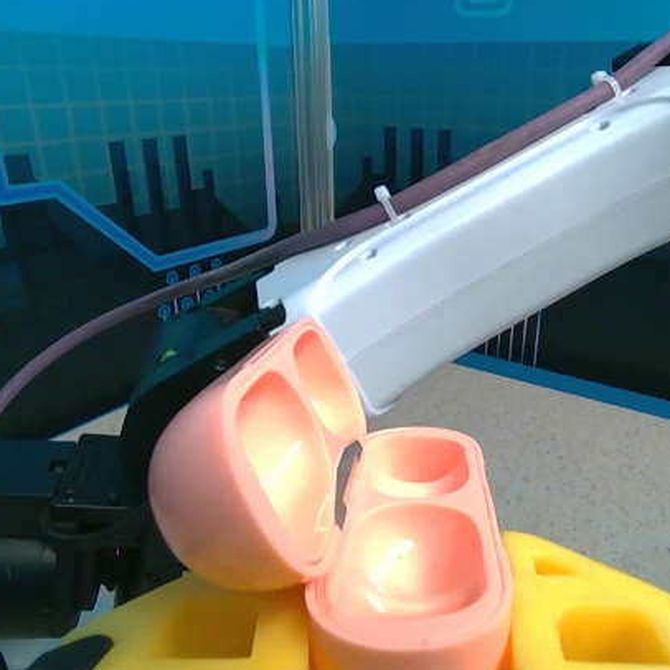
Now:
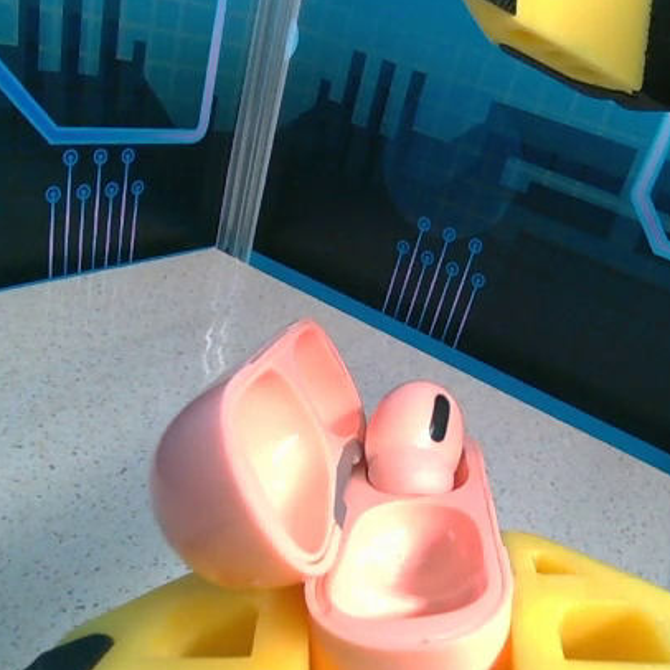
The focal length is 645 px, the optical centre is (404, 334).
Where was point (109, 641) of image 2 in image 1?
on the gripper
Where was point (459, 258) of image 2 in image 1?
hidden
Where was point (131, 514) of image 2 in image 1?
hidden
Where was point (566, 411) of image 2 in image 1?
[652, 404]
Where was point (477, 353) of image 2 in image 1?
[558, 368]
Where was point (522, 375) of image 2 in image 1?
[603, 378]
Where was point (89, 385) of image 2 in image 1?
hidden
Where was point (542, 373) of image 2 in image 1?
[621, 373]
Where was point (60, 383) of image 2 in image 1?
hidden
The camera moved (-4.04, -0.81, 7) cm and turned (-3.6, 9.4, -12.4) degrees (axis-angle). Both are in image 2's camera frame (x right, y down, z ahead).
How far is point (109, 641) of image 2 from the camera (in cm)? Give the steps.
Match in image 1: it moves with the camera, so can't triangulate
Estimated depth ≈ 6.2 cm
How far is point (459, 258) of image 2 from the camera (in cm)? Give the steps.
Match in image 1: hidden, so can't triangulate
Estimated depth ≈ 80.3 cm
